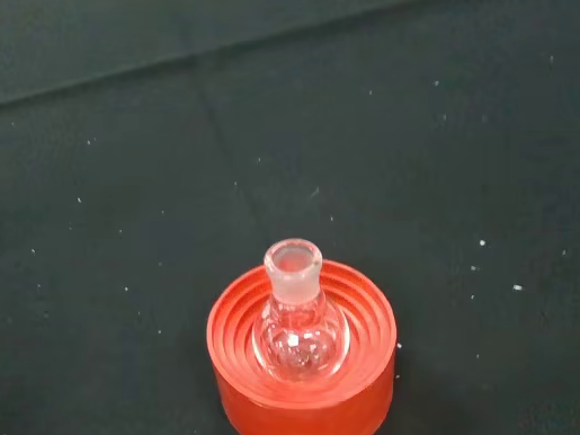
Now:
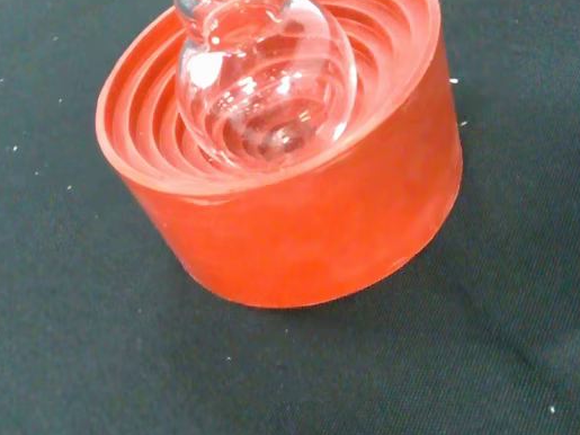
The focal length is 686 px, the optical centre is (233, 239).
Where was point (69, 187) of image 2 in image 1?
[160, 331]
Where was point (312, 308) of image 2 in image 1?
out of view
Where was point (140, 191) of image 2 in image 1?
[224, 381]
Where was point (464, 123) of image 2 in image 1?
[397, 376]
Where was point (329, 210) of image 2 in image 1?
[318, 424]
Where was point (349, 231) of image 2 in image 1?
[325, 434]
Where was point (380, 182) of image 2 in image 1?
[346, 416]
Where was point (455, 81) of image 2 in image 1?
[401, 344]
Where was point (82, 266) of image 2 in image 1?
[163, 390]
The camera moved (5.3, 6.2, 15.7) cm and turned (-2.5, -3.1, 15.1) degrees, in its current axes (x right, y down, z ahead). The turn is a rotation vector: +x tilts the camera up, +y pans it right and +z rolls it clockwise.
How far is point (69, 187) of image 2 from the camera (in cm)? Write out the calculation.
Same point in image 1: (160, 331)
Lens distortion: small
Corrected for the turn = (160, 331) rotated by (2.5, 3.1, -15.1) degrees = (220, 312)
Shift in x = 220 − 69 = 151 px
Pixels from centre = 220 − 233 = -13 px
Depth = (focal length × move right − pixels from centre × move ahead) ÷ shift = (686 × 5.3 − (-13) × 15.7) ÷ 151 = (3635.8 − (-204.1)) ÷ 151 = 3839.9 ÷ 151 = 25.4 cm
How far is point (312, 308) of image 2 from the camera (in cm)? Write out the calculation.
Same point in image 1: out of view, so can't triangulate
Estimated depth ≈ 18.8 cm
